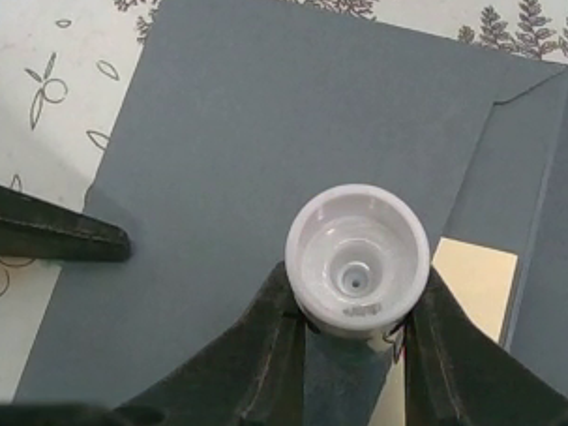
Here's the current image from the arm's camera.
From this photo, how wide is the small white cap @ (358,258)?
20 mm

